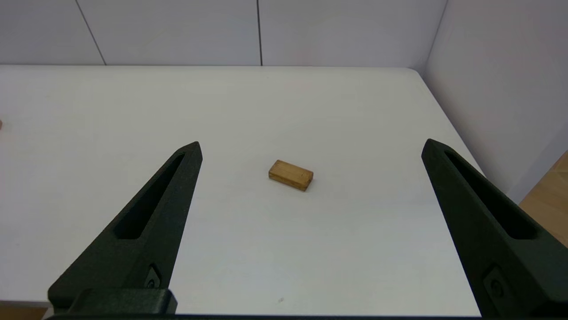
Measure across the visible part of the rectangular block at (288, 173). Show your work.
Actual size ~ 6.5 cm
Opposite edges: (271, 167), (310, 182)
Apparent size = sqrt((310 - 271)**2 + (182 - 167)**2) = 42 px
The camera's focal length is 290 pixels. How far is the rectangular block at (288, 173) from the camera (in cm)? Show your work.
Distance = focal length * actual size / apparent size = 290 * 6.5 / 42 = 44.9 cm
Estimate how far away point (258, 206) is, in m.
0.411
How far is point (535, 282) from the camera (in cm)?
6.7
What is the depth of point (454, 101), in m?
0.624
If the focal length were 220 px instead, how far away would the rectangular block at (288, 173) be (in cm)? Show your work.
Distance = focal length * actual size / apparent size = 220 * 6.5 / 42 = 34.0 cm
